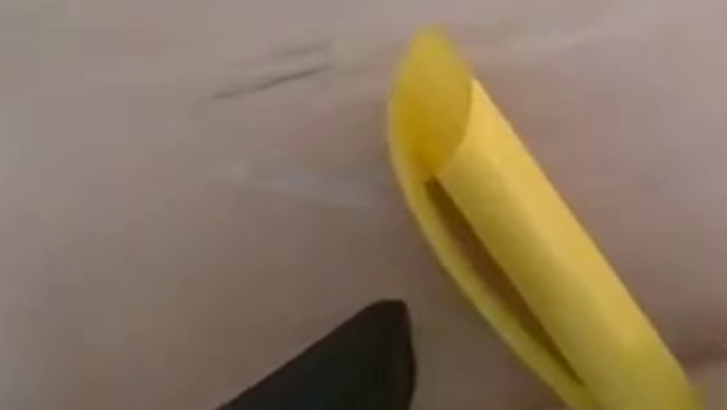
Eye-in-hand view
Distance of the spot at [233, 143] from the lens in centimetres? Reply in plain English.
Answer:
Measured from the camera, the spot at [233, 143] is 10.2 cm away.
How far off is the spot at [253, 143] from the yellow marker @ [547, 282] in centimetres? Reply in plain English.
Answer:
Measured point to point, the yellow marker @ [547, 282] and the spot at [253, 143] are 3.8 cm apart.
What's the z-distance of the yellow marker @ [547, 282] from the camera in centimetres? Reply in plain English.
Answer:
In this image, the depth of the yellow marker @ [547, 282] is roughly 9.4 cm.
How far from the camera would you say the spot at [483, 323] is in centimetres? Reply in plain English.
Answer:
In camera coordinates, the spot at [483, 323] has a depth of 10.3 cm.
